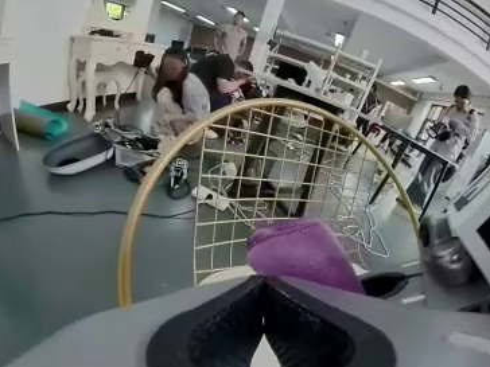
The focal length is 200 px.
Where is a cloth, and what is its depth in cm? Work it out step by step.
Location: (303, 254)
Endpoints: (250, 240), (348, 259)
Size in the image = √((348 − 250)² + (259 − 240)²) = 100 px
True size ≈ 8.1 cm
Distance from the camera = focal length × true size ÷ size in the image = 200 × 8.1 ÷ 100 = 16.2 cm
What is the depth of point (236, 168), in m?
1.533
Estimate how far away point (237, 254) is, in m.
0.898
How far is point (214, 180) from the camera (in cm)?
134.4
